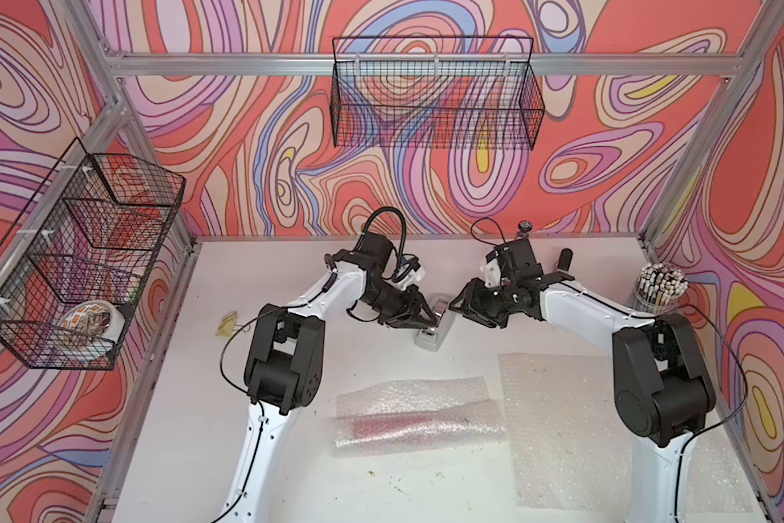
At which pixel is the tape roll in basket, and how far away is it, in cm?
(101, 318), 73.0 cm
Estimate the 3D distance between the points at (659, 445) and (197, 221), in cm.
109.8
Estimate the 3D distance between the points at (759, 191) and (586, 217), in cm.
39.4
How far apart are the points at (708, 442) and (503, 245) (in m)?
0.53
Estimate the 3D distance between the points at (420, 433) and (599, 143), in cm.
73.9
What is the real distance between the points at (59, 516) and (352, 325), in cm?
57.1
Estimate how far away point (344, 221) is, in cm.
122.7
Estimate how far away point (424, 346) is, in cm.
101.2
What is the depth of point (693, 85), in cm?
96.8
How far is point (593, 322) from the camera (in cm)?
63.6
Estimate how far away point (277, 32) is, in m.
0.89
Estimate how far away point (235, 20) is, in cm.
87.2
